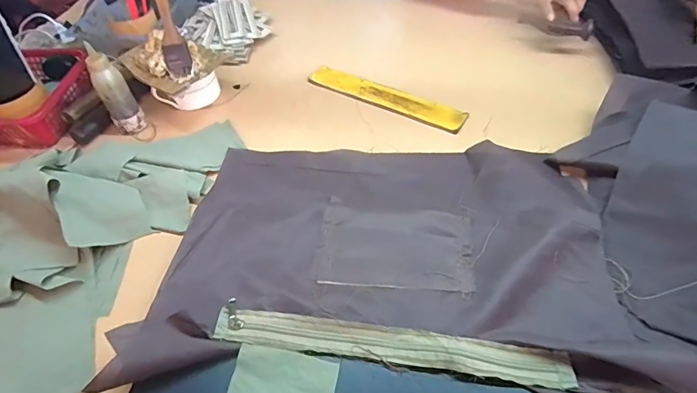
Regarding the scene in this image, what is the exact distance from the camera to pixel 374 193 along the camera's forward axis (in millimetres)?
531

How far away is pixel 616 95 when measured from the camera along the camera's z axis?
0.576m

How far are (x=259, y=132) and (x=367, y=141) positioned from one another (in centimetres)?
16.9

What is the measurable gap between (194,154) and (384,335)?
37.8cm

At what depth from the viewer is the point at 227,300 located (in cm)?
43.7

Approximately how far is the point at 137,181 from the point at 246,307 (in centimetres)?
24.8

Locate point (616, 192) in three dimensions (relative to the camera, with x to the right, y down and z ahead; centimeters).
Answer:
(31.6, -0.5, 49.3)

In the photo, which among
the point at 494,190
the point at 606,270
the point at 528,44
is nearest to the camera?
the point at 606,270

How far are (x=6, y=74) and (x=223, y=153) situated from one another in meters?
0.351

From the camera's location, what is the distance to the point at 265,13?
85.5cm

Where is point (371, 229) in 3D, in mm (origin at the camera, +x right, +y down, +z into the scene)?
(26, 39, 487)

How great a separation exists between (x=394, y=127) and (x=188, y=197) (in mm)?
311

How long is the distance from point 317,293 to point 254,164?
0.760 ft

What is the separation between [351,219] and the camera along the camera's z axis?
0.498 m

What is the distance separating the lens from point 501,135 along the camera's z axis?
60.4cm

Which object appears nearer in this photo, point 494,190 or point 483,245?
point 483,245

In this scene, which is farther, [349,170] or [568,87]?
[568,87]

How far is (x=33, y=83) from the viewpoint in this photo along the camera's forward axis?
0.626 m

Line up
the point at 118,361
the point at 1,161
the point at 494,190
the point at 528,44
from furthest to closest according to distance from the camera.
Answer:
the point at 528,44 > the point at 1,161 > the point at 494,190 > the point at 118,361

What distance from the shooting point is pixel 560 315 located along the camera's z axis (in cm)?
40.2

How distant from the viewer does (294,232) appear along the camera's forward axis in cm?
48.9

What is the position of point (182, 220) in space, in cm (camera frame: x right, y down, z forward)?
(-21.6, 3.1, 54.3)

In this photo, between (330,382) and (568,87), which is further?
(568,87)
